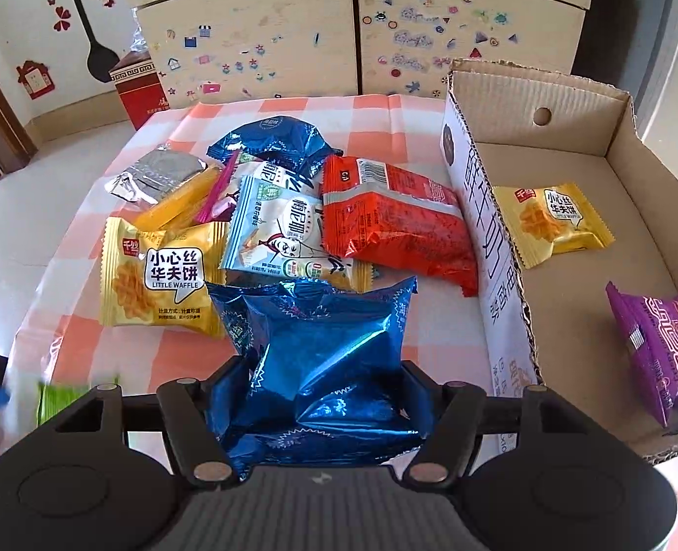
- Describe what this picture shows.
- A black gripper is at a shiny blue packet on a checked tablecloth, with other colourful snack packets nearby and an open cardboard box to the right.
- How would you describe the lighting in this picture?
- Bright and fairly even
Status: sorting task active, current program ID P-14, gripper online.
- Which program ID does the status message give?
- The program ID is P-14.
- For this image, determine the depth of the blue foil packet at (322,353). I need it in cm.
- 11.5 cm.
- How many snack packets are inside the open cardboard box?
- There are two packets inside the box.
